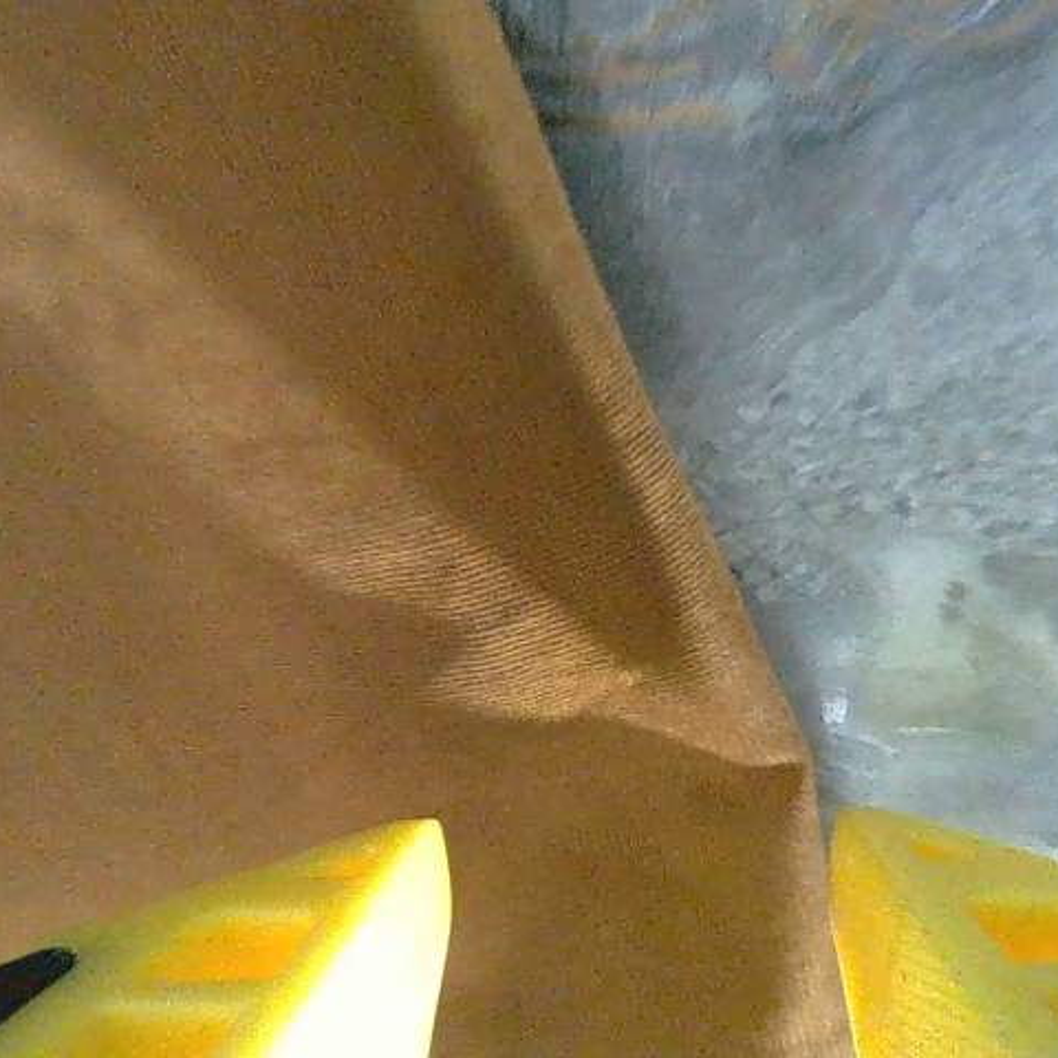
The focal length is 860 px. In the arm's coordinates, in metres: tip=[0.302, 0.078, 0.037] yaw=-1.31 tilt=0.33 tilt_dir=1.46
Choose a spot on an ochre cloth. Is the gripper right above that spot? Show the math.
Ochre cloth: at (320, 545)
Where the gripper would land: (684, 755)
Offset right in the picture ≈ -0.048 m
Offset up in the picture ≈ 0.026 m
Picture right, in the arm's axes = (cos(yaw), sin(yaw)) = (cos(-1.31), sin(-1.31)) = (0.258, -0.966)
Picture up, in the arm's axes = (-sin(yaw), cos(yaw)) = (0.966, 0.258)
Move = offset right · picture right + offset up · picture up = -0.048 · (0.258, -0.966) + 0.026 · (0.966, 0.258) = (0.013, 0.053) m
New position = tip + move = (0.302, 0.078) + (0.013, 0.053) = (0.315, 0.131) m
Distance to move = √(0.013² + 0.053²) = 0.055 m
Lined up (within 0.02 m)? 0.055 ≥ 0.02, so no
